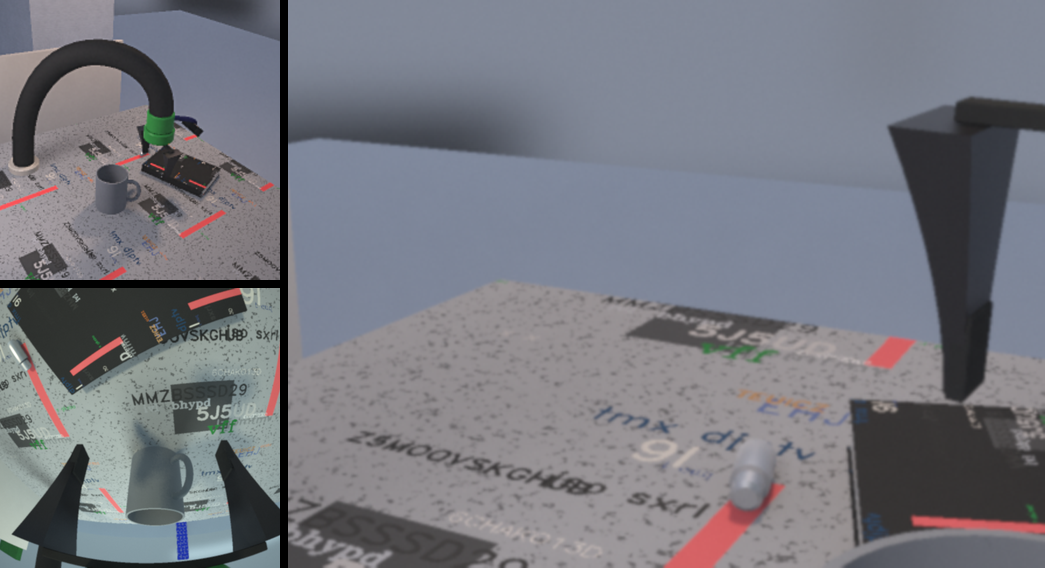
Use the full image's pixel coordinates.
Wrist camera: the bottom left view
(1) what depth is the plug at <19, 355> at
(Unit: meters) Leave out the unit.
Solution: 0.154
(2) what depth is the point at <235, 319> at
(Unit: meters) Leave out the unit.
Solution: 0.128
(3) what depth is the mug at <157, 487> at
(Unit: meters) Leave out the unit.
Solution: 0.204
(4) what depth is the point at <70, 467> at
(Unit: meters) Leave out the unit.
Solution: 0.108
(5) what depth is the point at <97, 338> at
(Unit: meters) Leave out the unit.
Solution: 0.136
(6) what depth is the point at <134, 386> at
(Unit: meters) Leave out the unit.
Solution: 0.195
